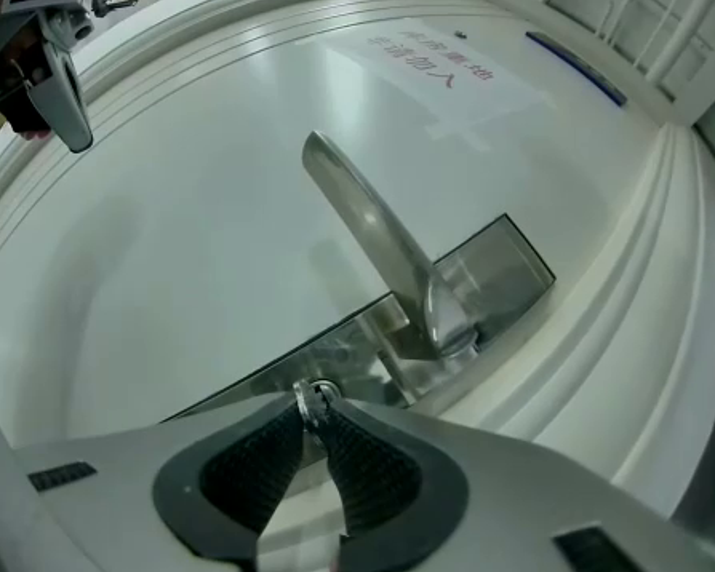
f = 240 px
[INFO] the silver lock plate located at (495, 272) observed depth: 17.4 centimeters
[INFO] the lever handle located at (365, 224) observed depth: 10.9 centimeters
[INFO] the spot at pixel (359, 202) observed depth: 10.9 centimeters
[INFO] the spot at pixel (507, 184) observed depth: 20.6 centimeters
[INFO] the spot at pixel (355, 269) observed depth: 17.3 centimeters
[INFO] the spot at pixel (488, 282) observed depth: 17.1 centimeters
